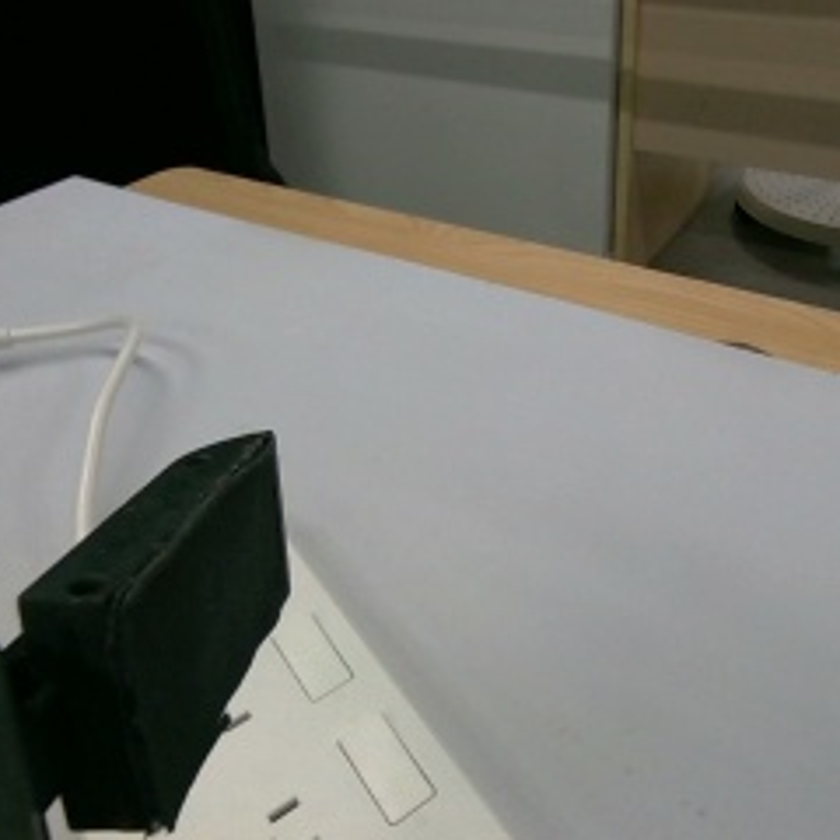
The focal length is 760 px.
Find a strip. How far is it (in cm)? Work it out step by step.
Location: (358, 750)
Opposite edges: (361, 782), (407, 751)
Size in pixels = sqrt((407 - 361)**2 + (782 - 751)**2) = 55 px
True size ~ 1.4 cm
Depth = focal length * true size / size in pixels = 760 * 1.4 / 55 = 19.3 cm
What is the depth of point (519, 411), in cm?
35.8
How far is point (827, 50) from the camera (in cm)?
119.2
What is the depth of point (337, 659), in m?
0.227
